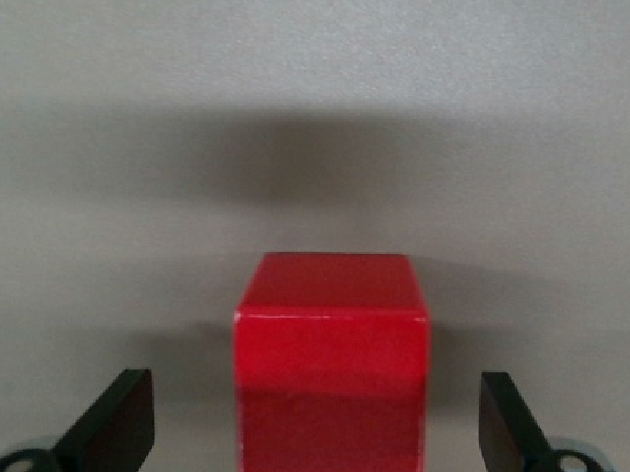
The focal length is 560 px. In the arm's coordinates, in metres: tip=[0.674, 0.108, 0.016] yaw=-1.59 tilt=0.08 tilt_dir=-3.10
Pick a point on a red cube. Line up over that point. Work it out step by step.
Red cube: at (330, 376)
Where the gripper would land: (318, 384)
Error right in the picture ≈ 0.005 m
Error up in the picture ≈ 0.013 m
Picture right, in the arm's axes = (cos(yaw), sin(yaw)) = (cos(-1.59), sin(-1.59)) = (-0.019, -1.000)
Picture up, in the arm's axes = (-sin(yaw), cos(yaw)) = (1.000, -0.019)
Move = error right × picture right + error up × picture up = 0.005 × (-0.019, -1.000) + 0.013 × (1.000, -0.019) = (0.013, -0.005) m
Target = tip + move = (0.674, 0.108) + (0.013, -0.005) = (0.687, 0.103) m
Length of the move = √(0.013² + (-0.005)²) = 0.014 m
Lined up before the move (within 0.02 m)? 0.014 < 0.02, so yes
